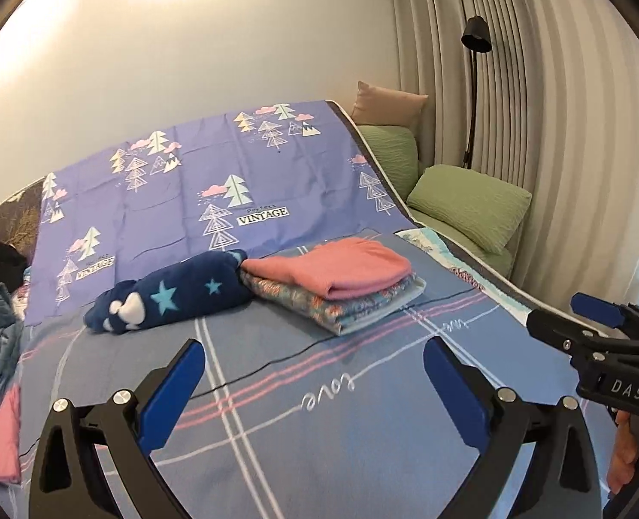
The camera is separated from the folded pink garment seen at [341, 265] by 16 in.
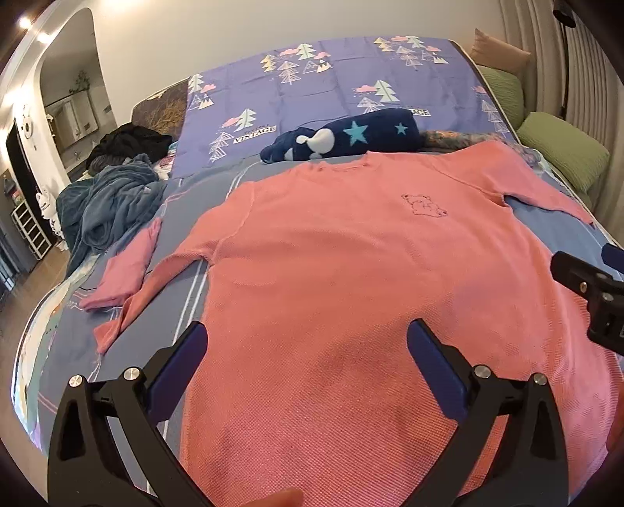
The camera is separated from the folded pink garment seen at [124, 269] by 17 in.
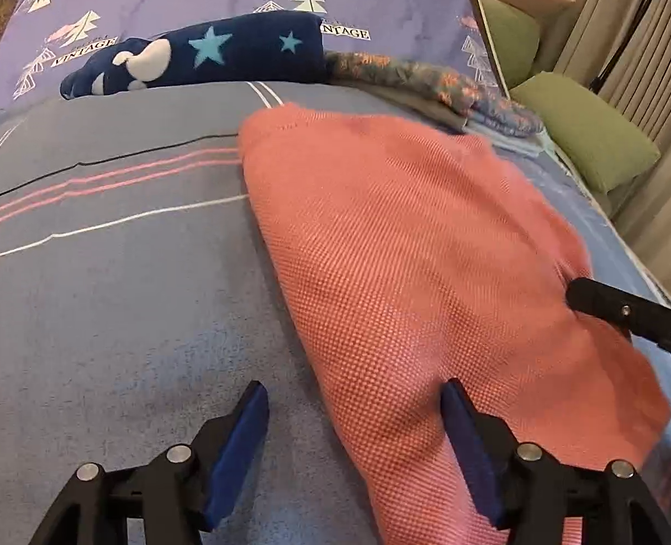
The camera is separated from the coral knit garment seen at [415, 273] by 5 in.
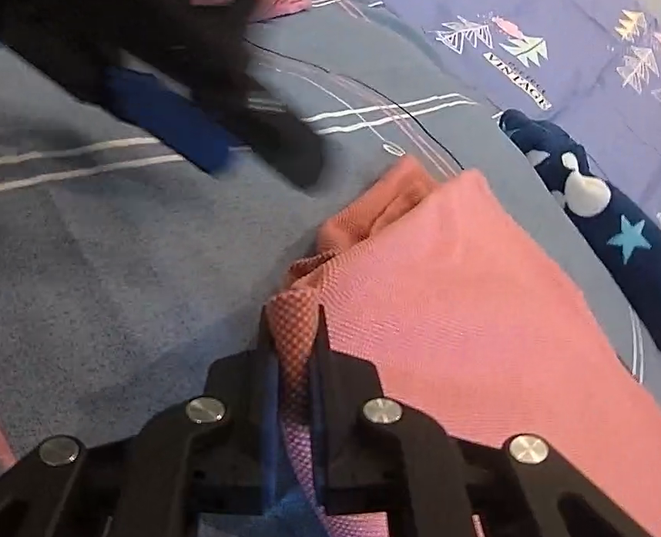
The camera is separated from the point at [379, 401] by 3 in.
